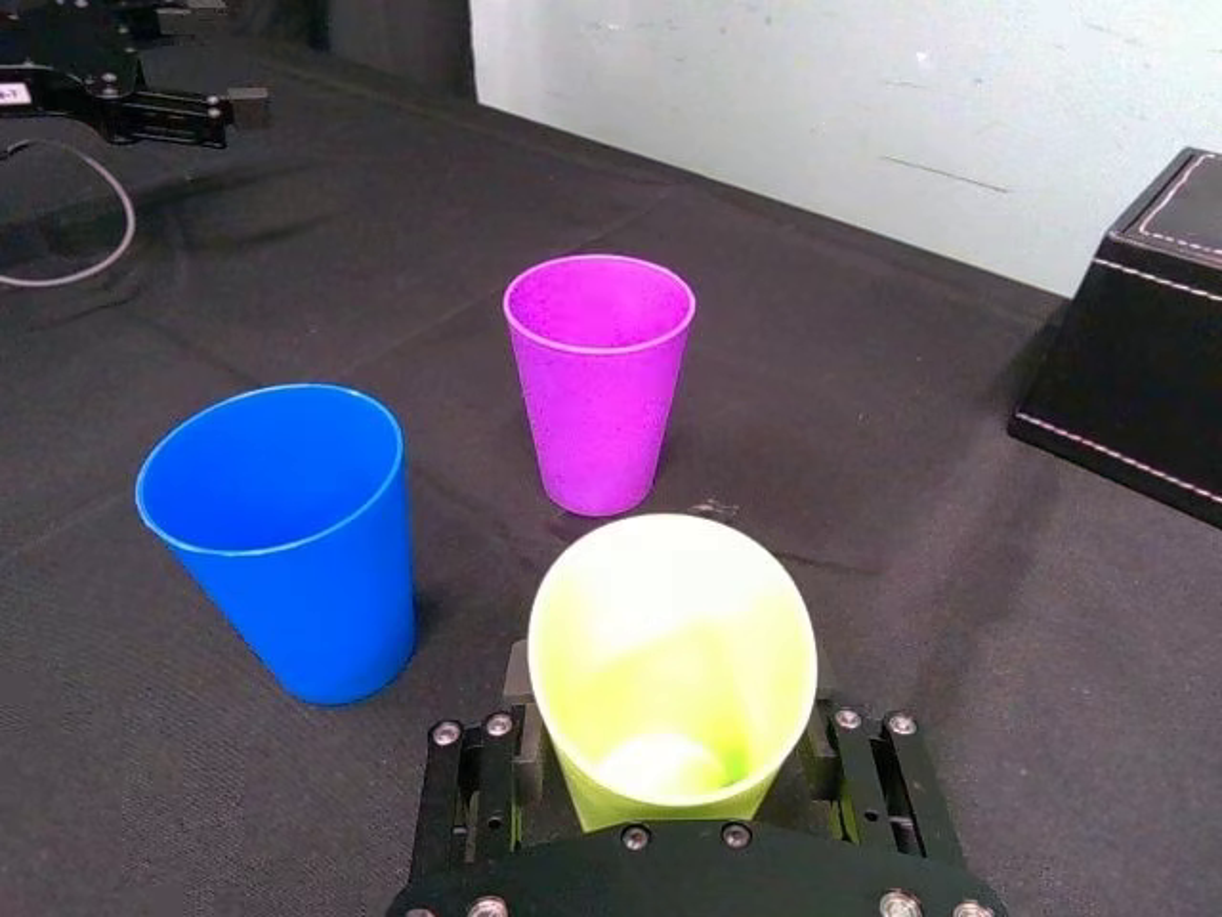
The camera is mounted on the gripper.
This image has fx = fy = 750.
(1) How broad is the purple cup @ (594, 381)? [inches] Number only.
Solution: 2.1
(2) Could you check which is nearer to the camera, the black leather tissue box or the lime yellow-green cup @ (671, 669)?
Solution: lime yellow-green cup
(3) The purple cup @ (594, 381) — depth? [inches] Number only.
Solution: 9.2
(4) What's your best estimate of how long the purple cup @ (594, 381) is? [inches] Number only.
Solution: 3.7
